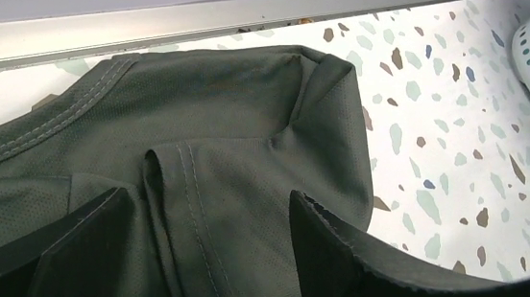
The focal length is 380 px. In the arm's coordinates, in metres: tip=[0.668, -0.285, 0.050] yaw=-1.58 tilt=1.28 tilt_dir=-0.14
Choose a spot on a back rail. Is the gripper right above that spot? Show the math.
Back rail: at (204, 18)
Going straight down, the gripper lands at: (192, 207)
Gap right in the image ≈ 0.010 m
Gap up in the image ≈ 0.122 m
Image right, in the arm's axes = (cos(yaw), sin(yaw)) = (cos(-1.58), sin(-1.58)) = (-0.009, -1.000)
Image up, in the arm's axes = (-sin(yaw), cos(yaw)) = (1.000, -0.009)
Move = gap right × image right + gap up × image up = 0.010 × (-0.009, -1.000) + 0.122 × (1.000, -0.009) = (0.122, -0.011) m
Target = tip + move = (0.668, -0.285) + (0.122, -0.011) = (0.790, -0.296) m
Distance to move = √(0.122² + (-0.011)²) = 0.122 m
Lined up (within 0.02 m)? 0.122 ≥ 0.02, so no
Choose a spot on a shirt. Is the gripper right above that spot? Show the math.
Shirt: at (232, 114)
Going straight down, the gripper lands at: (192, 207)
Gap right in the image ≈ 0.022 m
Gap up in the image ≈ 0.051 m
Image right, in the arm's axes = (cos(yaw), sin(yaw)) = (cos(-1.58), sin(-1.58)) = (-0.009, -1.000)
Image up, in the arm's axes = (-sin(yaw), cos(yaw)) = (1.000, -0.009)
Move = gap right × image right + gap up × image up = 0.022 × (-0.009, -1.000) + 0.051 × (1.000, -0.009) = (0.051, -0.022) m
Target = tip + move = (0.668, -0.285) + (0.051, -0.022) = (0.719, -0.307) m
Distance to move = √(0.051² + (-0.022)²) = 0.056 m
Lined up (within 0.02 m)? 0.056 ≥ 0.02, so no
